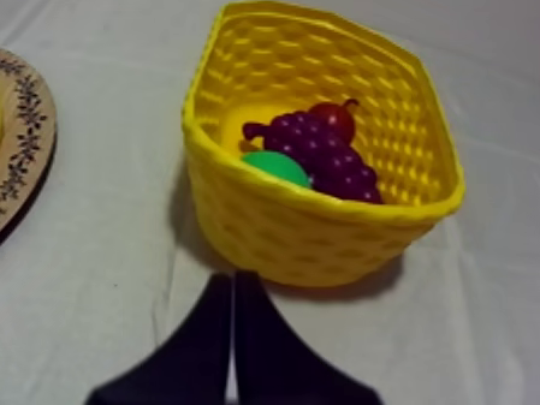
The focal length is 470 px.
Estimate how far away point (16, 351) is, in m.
0.235
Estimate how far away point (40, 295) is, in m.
0.263
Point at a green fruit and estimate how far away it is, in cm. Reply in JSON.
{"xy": [282, 160], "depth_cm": 31.0}
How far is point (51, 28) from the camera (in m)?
0.462
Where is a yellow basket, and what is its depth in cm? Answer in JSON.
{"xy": [290, 55], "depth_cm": 40.4}
